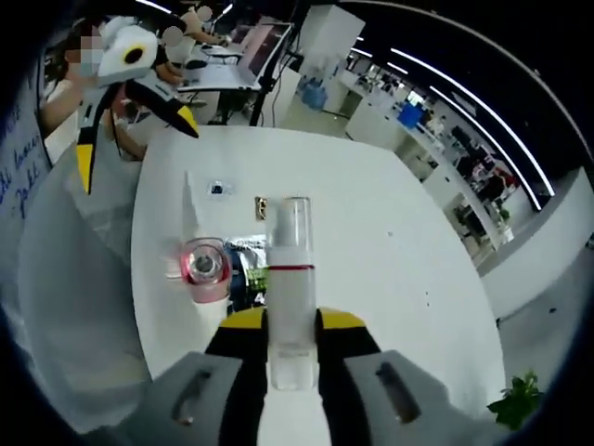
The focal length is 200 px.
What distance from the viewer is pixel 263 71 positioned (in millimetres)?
452

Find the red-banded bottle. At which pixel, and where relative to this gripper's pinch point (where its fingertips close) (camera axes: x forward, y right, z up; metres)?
(205, 268), offset (-0.003, -0.075, 0.022)

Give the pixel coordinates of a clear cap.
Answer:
[292, 223]

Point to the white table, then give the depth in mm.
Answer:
[370, 223], 488 mm

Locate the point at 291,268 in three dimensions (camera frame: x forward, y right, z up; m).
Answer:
(0.103, -0.002, -0.025)

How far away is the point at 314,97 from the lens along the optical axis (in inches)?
115.54

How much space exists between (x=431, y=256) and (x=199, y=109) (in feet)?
5.880

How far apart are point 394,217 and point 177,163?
62.3cm

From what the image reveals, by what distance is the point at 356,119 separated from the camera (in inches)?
99.30

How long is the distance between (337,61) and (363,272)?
398.1 cm

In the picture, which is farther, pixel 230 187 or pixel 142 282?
pixel 230 187

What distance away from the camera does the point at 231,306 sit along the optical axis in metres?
0.256

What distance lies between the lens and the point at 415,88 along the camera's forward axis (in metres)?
3.482

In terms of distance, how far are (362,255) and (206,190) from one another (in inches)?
14.15

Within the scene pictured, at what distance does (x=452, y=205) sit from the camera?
5.863 feet

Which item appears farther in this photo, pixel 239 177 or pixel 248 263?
pixel 239 177

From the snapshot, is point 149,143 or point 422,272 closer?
point 149,143

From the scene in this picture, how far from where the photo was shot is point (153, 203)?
303mm

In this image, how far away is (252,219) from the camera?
0.366 metres

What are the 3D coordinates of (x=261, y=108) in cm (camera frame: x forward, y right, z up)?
(70.8, -14.2, 47.5)
